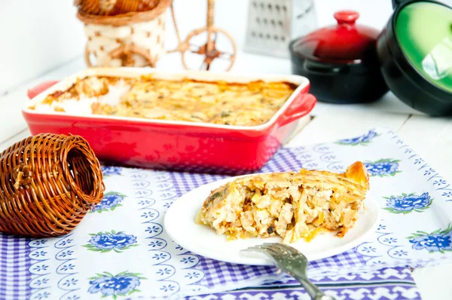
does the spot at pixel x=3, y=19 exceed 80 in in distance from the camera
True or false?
False
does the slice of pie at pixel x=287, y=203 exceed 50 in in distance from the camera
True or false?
False
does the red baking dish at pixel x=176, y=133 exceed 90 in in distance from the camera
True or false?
False
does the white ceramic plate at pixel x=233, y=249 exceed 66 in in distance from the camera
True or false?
False
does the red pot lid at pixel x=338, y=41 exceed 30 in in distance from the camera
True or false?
True
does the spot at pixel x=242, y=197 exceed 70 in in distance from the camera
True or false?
False
